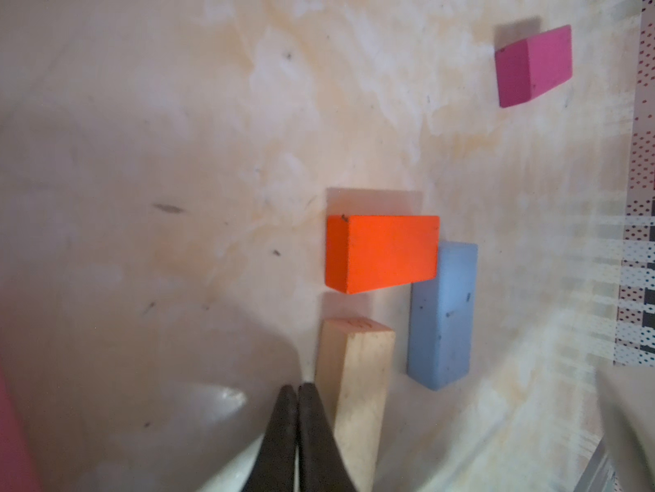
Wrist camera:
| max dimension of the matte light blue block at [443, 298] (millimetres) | 60 |
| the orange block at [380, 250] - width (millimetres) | 24 |
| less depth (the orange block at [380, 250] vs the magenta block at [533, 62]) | orange block |
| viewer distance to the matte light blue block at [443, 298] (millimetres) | 117 |
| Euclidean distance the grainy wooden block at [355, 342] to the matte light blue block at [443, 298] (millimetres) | 50 |
